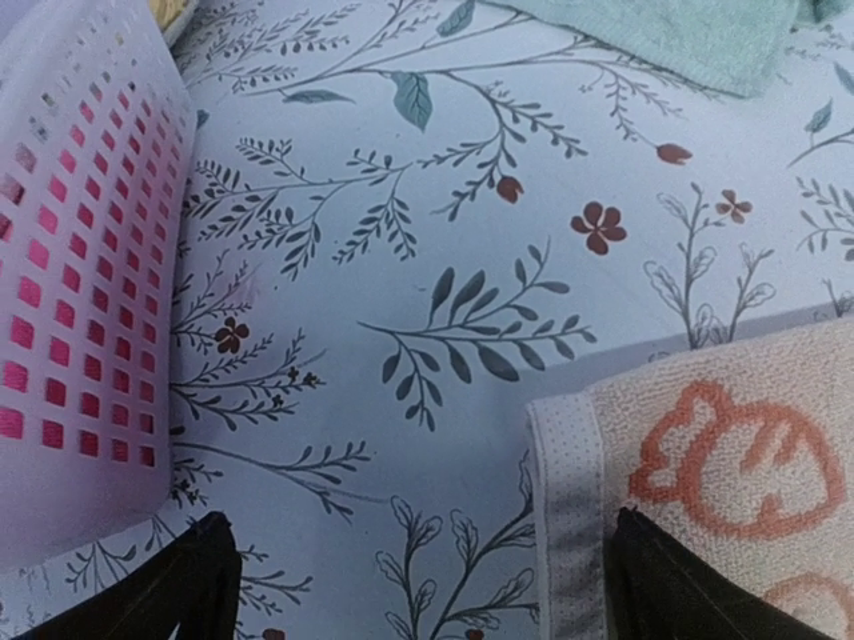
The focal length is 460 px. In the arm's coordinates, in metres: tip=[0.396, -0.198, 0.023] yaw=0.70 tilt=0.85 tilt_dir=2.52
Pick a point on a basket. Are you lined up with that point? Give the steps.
Basket: at (96, 120)
Spot straight below the gripper: (444, 534)
Offset right in the picture ≈ -0.092 m
Offset up in the picture ≈ 0.109 m
Picture right, in the arm's axes = (cos(yaw), sin(yaw)) = (cos(0.70), sin(0.70)) = (0.765, 0.644)
Picture up, in the arm's axes = (-sin(yaw), cos(yaw)) = (-0.644, 0.765)
Move = offset right × picture right + offset up × picture up = -0.092 × (0.765, 0.644) + 0.109 × (-0.644, 0.765) = (-0.141, 0.024) m
Target = tip + move = (0.396, -0.198) + (-0.141, 0.024) = (0.255, -0.174) m
Distance to move = √((-0.141)² + 0.024²) = 0.143 m
Lined up (within 0.02 m)? 0.143 ≥ 0.02, so no
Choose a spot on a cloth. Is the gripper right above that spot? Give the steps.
Cloth: at (725, 440)
Spot straight below the gripper: (444, 534)
Offset right in the picture ≈ 0.072 m
Offset up in the picture ≈ 0.019 m
Picture right, in the arm's axes = (cos(yaw), sin(yaw)) = (cos(0.70), sin(0.70)) = (0.765, 0.644)
Picture up, in the arm's axes = (-sin(yaw), cos(yaw)) = (-0.644, 0.765)
Move = offset right × picture right + offset up × picture up = 0.072 × (0.765, 0.644) + 0.019 × (-0.644, 0.765) = (0.043, 0.061) m
Target = tip + move = (0.396, -0.198) + (0.043, 0.061) = (0.439, -0.137) m
Distance to move = √(0.043² + 0.061²) = 0.075 m
Lined up (within 0.02 m)? 0.075 ≥ 0.02, so no
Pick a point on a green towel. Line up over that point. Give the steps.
Green towel: at (718, 43)
Spot straight below the gripper: (444, 534)
Offset right in the picture ≈ 0.114 m
Offset up in the picture ≈ 0.156 m
Picture right, in the arm's axes = (cos(yaw), sin(yaw)) = (cos(0.70), sin(0.70)) = (0.765, 0.644)
Picture up, in the arm's axes = (-sin(yaw), cos(yaw)) = (-0.644, 0.765)
Move = offset right × picture right + offset up × picture up = 0.114 × (0.765, 0.644) + 0.156 × (-0.644, 0.765) = (-0.013, 0.193) m
Target = tip + move = (0.396, -0.198) + (-0.013, 0.193) = (0.383, -0.005) m
Distance to move = √((-0.013)² + 0.193²) = 0.193 m
Already lined up (within 0.02 m)? 0.193 ≥ 0.02, so no
